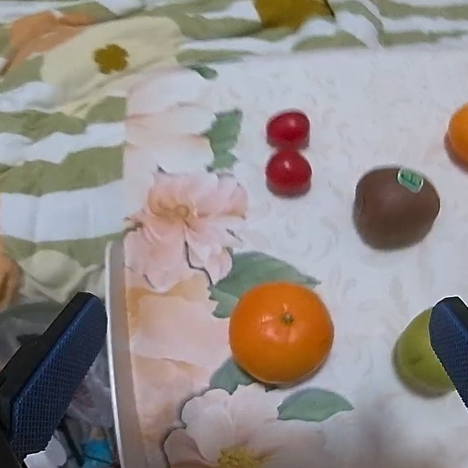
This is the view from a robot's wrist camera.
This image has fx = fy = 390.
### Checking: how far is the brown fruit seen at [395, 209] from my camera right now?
24.1 centimetres

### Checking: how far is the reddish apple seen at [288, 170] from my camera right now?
27.4 centimetres

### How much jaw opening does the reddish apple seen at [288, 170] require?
3.4 centimetres

